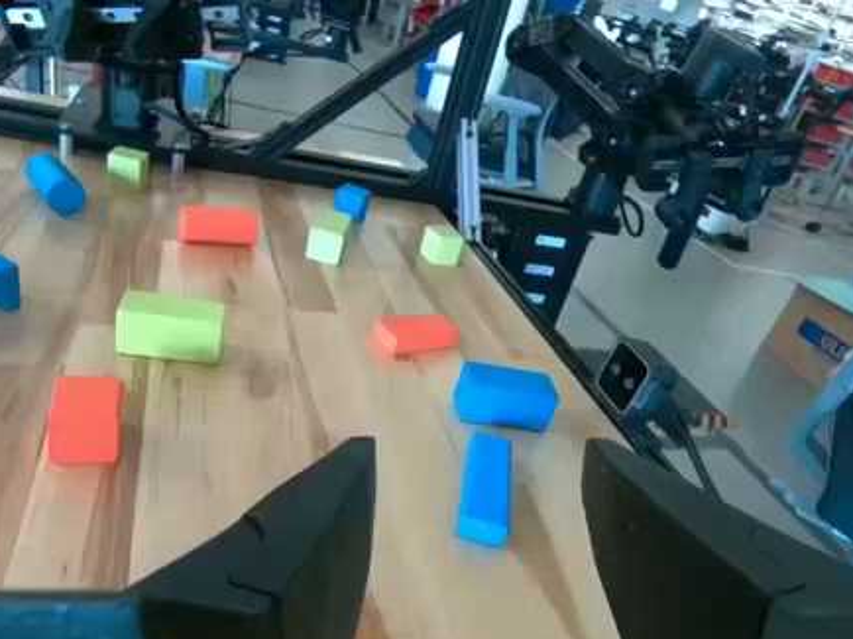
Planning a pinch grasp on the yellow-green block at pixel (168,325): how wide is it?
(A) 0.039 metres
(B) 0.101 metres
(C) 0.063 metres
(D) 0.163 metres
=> (A)
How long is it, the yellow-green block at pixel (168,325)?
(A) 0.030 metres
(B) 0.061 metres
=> (B)
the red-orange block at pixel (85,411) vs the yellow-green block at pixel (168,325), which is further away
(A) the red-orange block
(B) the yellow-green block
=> (B)
